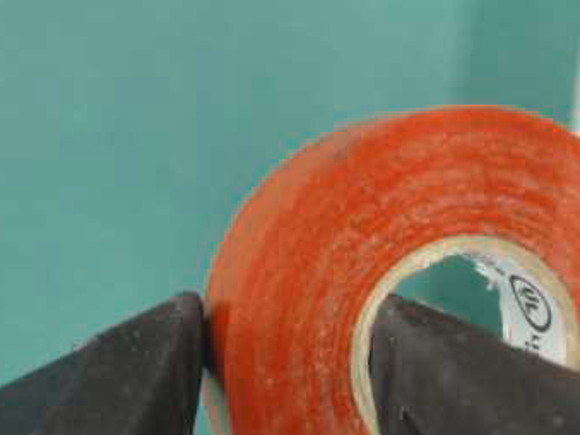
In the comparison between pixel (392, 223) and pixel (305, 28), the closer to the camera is pixel (392, 223).
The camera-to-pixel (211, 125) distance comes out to 9.2 in.
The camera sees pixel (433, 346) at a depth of 4.8 in.
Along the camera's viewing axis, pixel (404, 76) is 9.7 in out.
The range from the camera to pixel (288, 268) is 5.4 in.
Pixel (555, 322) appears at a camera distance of 6.0 in.
